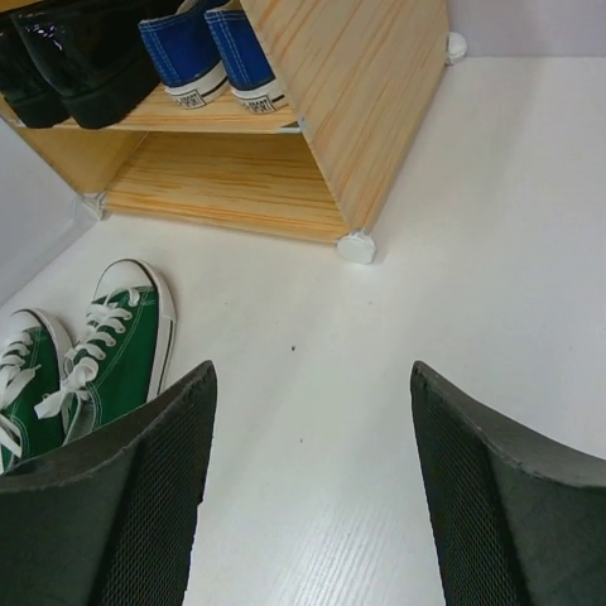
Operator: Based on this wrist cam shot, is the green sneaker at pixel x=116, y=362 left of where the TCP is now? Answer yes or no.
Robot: Yes
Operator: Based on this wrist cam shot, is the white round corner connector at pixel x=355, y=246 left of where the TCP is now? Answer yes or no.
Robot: No
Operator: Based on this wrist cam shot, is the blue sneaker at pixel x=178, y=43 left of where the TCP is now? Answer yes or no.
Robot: Yes
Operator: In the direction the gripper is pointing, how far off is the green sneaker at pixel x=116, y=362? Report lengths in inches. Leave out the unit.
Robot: 6.9
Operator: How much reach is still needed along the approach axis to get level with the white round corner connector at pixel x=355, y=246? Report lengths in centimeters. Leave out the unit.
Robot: 26.5
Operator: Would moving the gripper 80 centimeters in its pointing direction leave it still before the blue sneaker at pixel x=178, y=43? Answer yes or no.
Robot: No
